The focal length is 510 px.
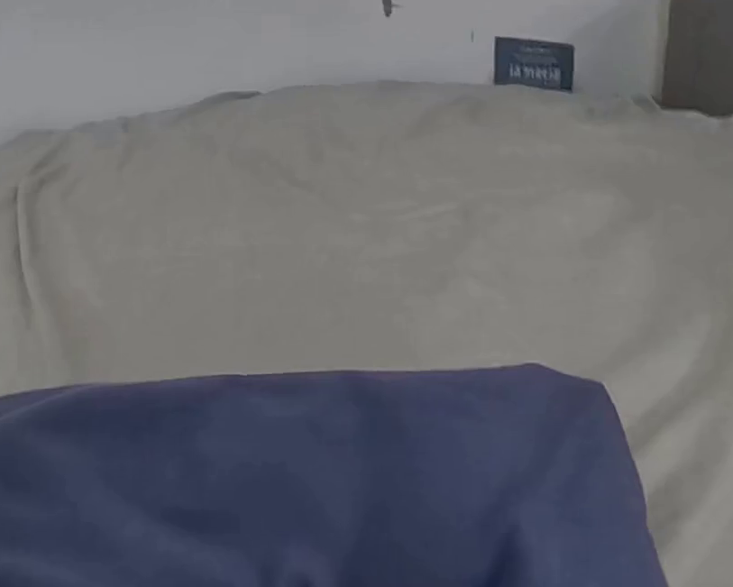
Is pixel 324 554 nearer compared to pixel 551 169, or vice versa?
pixel 324 554

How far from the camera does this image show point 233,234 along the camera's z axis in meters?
0.32

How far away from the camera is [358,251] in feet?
0.94

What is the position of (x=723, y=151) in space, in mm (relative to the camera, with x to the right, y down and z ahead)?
(423, -193, 518)

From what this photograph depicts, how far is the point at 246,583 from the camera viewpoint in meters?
0.12

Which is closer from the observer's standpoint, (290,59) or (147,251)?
(147,251)

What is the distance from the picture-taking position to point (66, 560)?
11.3 centimetres

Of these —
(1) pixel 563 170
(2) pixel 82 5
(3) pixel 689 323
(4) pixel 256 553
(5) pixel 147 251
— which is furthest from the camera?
(2) pixel 82 5

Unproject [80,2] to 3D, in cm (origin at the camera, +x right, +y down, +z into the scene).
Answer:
(-59.2, -68.6, 92.5)

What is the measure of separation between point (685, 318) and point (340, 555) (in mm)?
210

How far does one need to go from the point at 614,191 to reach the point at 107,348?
1.194ft

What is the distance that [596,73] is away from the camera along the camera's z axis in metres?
1.04

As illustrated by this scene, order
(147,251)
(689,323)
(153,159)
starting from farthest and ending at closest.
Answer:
(153,159) → (147,251) → (689,323)

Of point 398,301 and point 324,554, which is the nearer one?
point 324,554

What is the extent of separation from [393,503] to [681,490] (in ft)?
0.34

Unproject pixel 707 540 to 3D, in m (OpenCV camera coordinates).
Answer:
(0.113, 0.071, 0.130)

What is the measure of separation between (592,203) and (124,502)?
13.62 inches

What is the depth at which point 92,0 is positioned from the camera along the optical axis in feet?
3.04

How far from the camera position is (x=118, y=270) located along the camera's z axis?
0.940 ft

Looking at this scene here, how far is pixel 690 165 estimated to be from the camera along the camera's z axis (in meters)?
0.46

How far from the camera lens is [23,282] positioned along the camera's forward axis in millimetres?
287

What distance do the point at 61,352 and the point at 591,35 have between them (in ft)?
3.87

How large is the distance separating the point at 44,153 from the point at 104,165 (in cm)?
26.4
